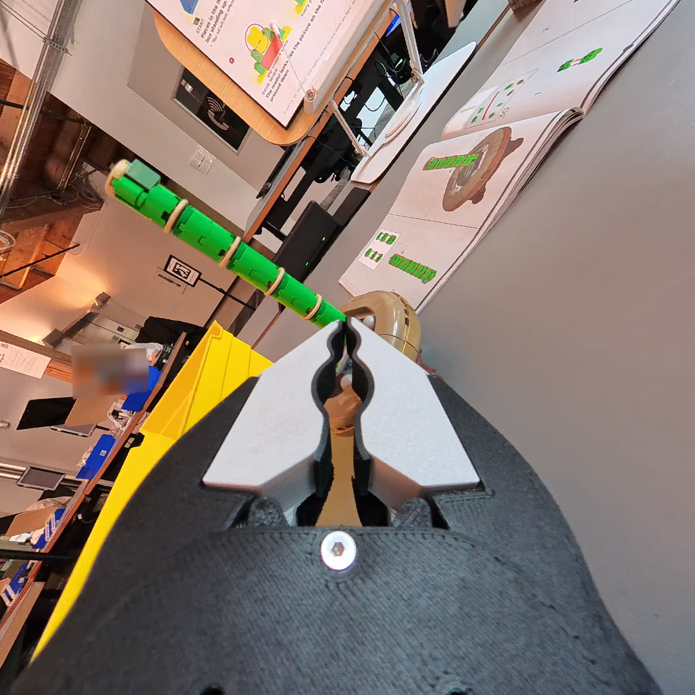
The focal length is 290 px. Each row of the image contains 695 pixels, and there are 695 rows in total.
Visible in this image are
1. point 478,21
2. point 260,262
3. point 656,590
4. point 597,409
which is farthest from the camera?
point 478,21

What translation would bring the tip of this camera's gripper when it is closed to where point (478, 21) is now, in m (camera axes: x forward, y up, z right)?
(0.294, 0.485, 0.202)

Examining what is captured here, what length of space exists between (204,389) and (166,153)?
469.9 cm

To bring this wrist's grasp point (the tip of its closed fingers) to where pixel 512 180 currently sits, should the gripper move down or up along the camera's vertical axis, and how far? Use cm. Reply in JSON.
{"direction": "up", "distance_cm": 10.5}

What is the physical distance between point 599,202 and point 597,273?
48mm

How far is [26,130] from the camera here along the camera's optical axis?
10.197 feet

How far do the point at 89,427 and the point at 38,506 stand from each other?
1135 mm

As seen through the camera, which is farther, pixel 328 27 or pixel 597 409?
pixel 328 27

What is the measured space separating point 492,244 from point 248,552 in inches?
8.78

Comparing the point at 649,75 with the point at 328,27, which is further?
the point at 328,27

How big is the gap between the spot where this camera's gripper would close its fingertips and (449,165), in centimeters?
22.9

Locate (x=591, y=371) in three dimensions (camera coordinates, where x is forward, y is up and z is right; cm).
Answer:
(12.6, -1.1, 10.5)

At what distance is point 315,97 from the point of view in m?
0.374

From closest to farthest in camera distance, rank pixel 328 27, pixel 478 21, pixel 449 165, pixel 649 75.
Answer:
pixel 649 75 < pixel 449 165 < pixel 328 27 < pixel 478 21

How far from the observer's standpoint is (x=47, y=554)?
209.2cm

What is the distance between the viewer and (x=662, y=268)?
123 millimetres

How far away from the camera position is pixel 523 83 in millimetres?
263

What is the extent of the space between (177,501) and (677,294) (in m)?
0.183

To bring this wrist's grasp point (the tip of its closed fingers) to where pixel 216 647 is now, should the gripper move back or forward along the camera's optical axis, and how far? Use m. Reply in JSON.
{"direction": "back", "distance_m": 0.112}

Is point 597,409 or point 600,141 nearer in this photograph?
point 597,409

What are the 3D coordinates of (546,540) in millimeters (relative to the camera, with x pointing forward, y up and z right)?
(55, -36, 37)

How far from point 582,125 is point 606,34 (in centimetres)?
9.1

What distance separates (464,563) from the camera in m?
0.049

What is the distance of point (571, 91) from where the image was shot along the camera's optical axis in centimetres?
20.9

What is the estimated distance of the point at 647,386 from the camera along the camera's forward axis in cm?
11.0

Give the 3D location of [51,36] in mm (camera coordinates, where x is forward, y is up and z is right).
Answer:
(2755, 2943, -2796)

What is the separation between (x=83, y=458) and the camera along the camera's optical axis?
7.597 feet
